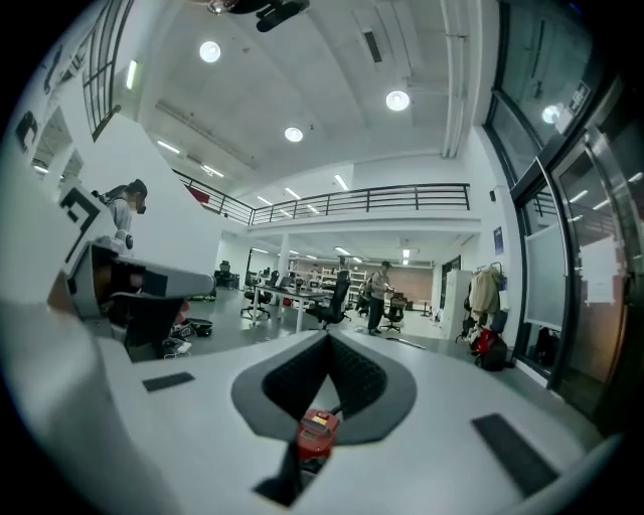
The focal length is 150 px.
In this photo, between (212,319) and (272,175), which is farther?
(272,175)

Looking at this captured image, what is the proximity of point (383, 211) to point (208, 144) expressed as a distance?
7.843m

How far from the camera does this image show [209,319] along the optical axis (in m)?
2.283

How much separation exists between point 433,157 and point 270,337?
6045mm

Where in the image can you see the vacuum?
(316,432)

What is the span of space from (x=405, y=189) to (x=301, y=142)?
3960 millimetres

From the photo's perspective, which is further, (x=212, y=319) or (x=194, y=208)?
(x=194, y=208)

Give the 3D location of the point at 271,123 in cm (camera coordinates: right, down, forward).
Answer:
(-196.2, -454.5, 402.7)

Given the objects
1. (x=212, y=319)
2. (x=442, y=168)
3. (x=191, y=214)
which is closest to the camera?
(x=212, y=319)

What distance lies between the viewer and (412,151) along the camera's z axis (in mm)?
3692

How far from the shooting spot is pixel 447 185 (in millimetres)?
3180

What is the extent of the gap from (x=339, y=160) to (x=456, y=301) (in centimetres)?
547.2

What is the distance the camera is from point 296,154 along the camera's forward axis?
5.183m

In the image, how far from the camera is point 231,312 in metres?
3.011

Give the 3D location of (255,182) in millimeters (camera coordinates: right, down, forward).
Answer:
(-3754, -3746, 6875)

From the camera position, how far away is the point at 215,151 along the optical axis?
522.8 cm

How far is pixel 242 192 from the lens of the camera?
7415mm

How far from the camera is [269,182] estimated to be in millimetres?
6453
